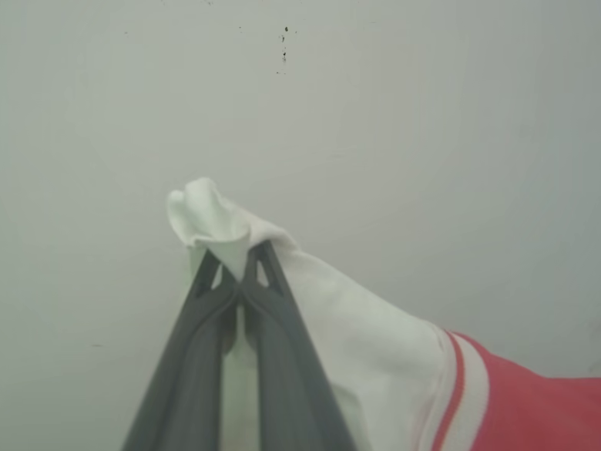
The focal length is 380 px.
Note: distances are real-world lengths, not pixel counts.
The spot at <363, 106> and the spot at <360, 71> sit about 0.039m from each other.
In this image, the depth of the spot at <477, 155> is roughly 0.510m.
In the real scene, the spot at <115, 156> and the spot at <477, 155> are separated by 0.444m, point to point.
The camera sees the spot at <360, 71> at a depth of 0.436m.
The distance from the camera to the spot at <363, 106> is 0.446m.
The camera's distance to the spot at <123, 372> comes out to 0.438m.
